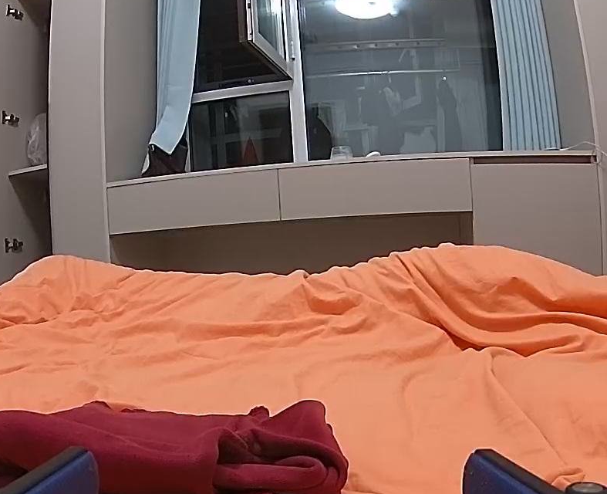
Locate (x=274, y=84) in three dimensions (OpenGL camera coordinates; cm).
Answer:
(-14.0, 81.0, -276.4)

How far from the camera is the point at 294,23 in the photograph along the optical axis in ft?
9.003

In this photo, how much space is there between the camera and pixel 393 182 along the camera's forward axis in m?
1.986

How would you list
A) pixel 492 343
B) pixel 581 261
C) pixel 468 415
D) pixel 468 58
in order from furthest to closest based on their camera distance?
pixel 468 58 > pixel 581 261 > pixel 492 343 > pixel 468 415

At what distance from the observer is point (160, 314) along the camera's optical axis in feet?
4.078

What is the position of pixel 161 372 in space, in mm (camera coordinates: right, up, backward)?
(-212, -185, -821)

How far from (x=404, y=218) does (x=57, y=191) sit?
141.3 centimetres

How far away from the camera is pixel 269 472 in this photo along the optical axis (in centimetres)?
30.4

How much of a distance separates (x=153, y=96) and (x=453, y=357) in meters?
2.201

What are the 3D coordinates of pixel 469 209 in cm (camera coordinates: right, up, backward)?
(57.6, 13.8, -193.6)

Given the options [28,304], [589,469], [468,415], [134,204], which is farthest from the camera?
[134,204]

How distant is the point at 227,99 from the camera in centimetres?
282.9

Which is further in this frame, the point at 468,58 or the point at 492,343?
the point at 468,58

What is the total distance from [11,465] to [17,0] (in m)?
2.753

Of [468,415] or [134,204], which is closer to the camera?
[468,415]

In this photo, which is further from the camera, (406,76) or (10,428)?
(406,76)

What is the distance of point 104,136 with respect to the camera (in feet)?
7.213

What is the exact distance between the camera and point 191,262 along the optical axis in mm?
2310

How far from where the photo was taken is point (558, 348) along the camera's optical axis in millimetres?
789

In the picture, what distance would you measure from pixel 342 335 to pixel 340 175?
110.3cm

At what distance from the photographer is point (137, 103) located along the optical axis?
2.461 m

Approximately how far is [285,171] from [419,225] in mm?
520

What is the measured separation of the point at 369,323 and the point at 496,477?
905 millimetres
